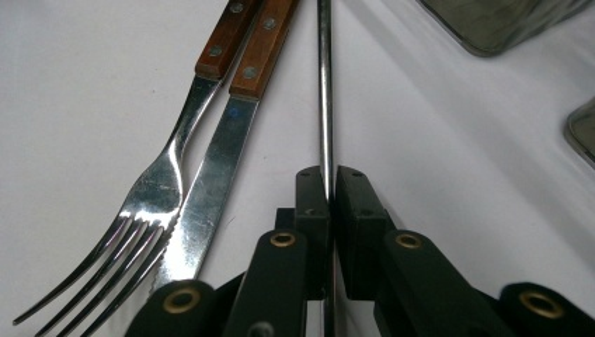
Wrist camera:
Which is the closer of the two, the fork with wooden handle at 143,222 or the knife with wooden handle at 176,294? The knife with wooden handle.
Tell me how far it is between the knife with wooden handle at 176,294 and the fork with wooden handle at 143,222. Approx. 55 millimeters.
